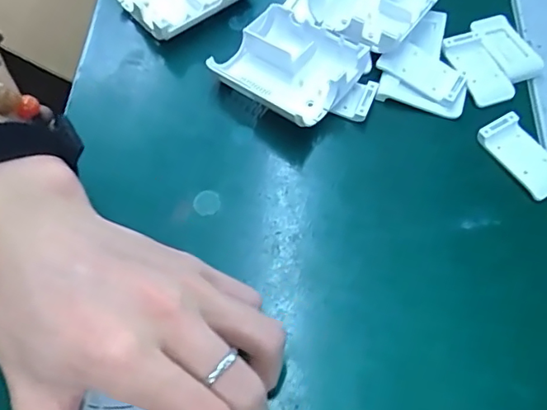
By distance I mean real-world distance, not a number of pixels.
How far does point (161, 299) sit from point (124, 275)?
1.9 centimetres

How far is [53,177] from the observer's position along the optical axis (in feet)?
0.762

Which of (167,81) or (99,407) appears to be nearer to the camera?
(99,407)

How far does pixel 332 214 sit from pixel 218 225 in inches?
2.57

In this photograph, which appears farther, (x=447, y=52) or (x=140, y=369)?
(x=447, y=52)

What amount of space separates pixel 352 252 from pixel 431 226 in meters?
0.048

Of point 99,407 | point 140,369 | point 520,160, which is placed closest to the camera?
point 140,369

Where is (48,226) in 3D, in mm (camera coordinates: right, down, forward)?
(-93, 9, 217)

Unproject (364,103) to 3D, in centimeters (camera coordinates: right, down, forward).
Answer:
(5.9, -6.6, 33.1)

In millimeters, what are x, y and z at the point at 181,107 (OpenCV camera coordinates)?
(-58, -62, 333)

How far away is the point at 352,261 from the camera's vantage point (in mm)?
280

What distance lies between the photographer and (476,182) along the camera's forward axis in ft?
0.977

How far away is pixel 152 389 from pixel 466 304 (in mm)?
172

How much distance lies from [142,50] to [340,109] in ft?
0.454

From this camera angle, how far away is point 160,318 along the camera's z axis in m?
0.192

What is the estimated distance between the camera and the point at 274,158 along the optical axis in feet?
1.032

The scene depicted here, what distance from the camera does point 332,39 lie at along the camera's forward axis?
32.9 cm

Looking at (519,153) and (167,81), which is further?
(167,81)

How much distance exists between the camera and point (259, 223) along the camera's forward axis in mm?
291

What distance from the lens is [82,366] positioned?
18.1 cm

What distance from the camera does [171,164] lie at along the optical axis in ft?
1.015

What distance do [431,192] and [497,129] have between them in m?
0.062

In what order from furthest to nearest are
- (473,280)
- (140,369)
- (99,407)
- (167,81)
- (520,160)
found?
(167,81)
(520,160)
(473,280)
(99,407)
(140,369)
